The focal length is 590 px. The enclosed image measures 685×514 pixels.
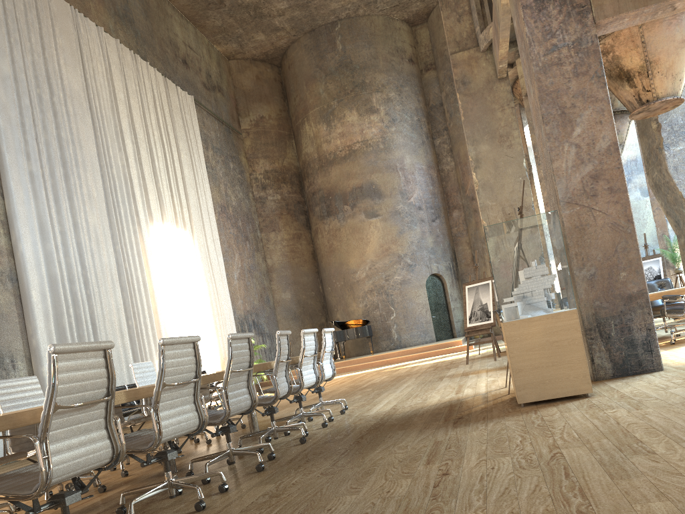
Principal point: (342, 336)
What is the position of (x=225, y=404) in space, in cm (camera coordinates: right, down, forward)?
(-83, 48, 416)

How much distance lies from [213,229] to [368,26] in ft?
30.3

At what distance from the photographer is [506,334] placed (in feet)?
16.1

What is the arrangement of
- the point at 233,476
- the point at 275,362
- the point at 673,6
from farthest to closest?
the point at 673,6 > the point at 275,362 > the point at 233,476

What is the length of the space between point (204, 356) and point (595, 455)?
12.6 metres

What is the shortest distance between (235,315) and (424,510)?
15.4 meters

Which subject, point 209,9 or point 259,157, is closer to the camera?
point 209,9

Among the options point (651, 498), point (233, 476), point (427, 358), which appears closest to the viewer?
point (651, 498)

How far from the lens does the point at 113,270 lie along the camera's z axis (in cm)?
1172

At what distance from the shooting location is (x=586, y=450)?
3.11 metres

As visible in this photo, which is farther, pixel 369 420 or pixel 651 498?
pixel 369 420

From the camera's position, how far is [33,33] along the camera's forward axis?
10708mm

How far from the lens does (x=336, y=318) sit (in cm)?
2097

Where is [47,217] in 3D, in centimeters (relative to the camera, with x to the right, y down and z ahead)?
(-508, -205, 1011)

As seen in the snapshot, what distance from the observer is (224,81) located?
20201 millimetres

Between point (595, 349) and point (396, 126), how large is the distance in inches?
628

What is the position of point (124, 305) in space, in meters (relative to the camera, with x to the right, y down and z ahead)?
(-4.43, -0.63, 11.94)

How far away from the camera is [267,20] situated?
62.3 feet

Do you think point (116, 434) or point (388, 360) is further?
point (388, 360)

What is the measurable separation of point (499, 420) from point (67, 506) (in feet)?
9.94

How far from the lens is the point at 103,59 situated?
1285cm

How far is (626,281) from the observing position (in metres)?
5.52

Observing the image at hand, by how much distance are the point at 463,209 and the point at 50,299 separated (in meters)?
14.8
